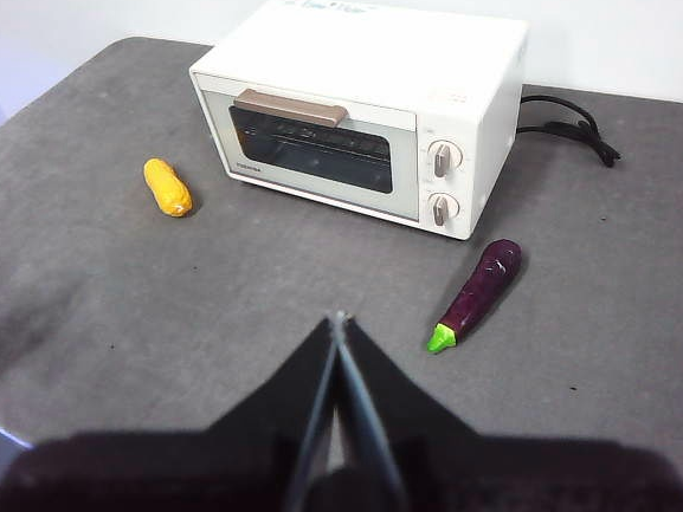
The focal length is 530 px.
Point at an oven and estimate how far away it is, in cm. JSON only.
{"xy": [368, 110], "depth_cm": 56.6}
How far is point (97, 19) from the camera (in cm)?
116.9
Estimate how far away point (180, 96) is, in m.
0.981
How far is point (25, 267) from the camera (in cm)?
72.1
